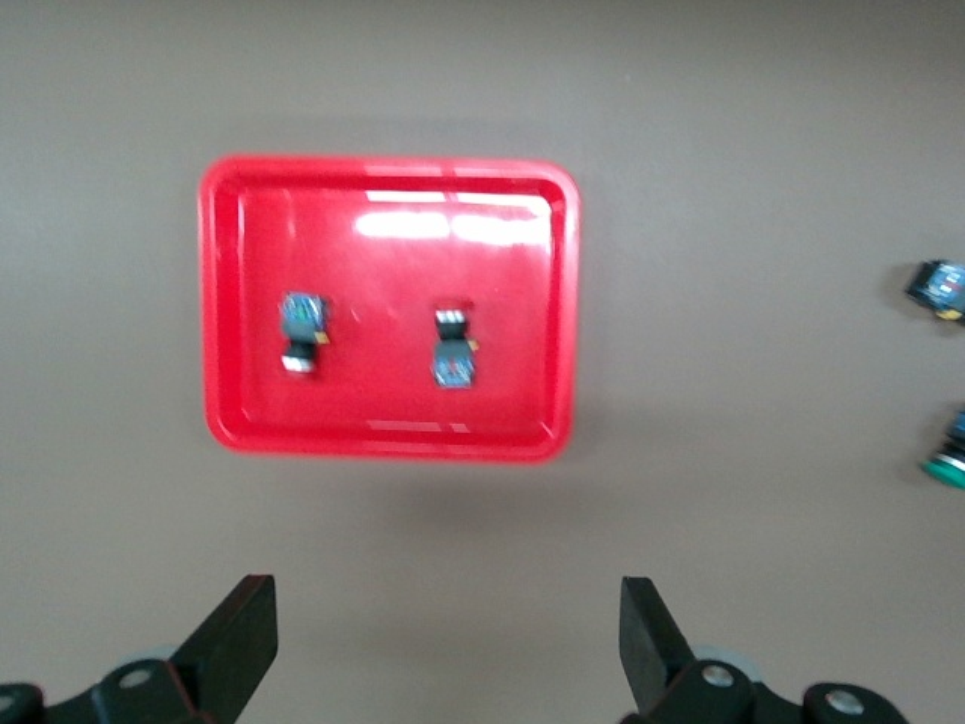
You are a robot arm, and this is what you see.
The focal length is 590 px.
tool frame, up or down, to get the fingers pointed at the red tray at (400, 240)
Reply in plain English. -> Move the gripper up.
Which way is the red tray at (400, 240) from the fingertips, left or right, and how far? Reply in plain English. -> That's 2.7 inches to the left.
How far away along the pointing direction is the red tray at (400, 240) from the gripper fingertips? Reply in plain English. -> Estimated 15.1 inches.
